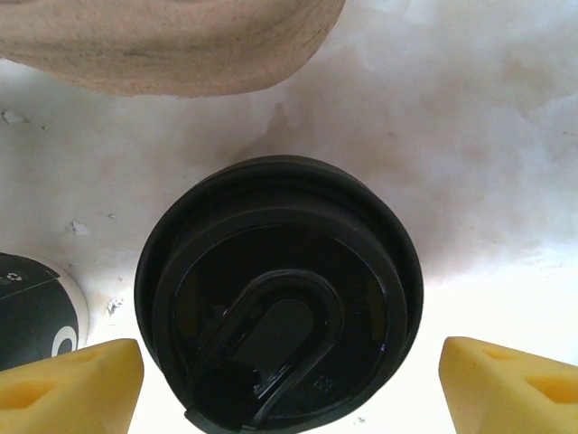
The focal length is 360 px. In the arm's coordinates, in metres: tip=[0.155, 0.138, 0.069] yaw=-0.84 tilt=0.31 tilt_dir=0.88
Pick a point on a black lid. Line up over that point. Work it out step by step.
Black lid: pixel (281, 293)
Going straight down, the gripper lands at: (292, 347)
Gap right in the image ≈ -0.003 m
Gap up in the image ≈ 0.016 m
Image right, in the arm's axes = (cos(yaw), sin(yaw)) = (cos(-0.84), sin(-0.84)) = (0.667, -0.745)
Image up, in the arm's axes = (-sin(yaw), cos(yaw)) = (0.745, 0.667)
Move = gap right · image right + gap up · image up = -0.003 · (0.667, -0.745) + 0.016 · (0.745, 0.667) = (0.010, 0.013) m
Goal = tip + move = (0.155, 0.138) + (0.010, 0.013) = (0.165, 0.151) m
Length of the move = √(0.010² + 0.013²) = 0.016 m
Lined up already (within 0.02 m)? 0.016 < 0.02, so yes
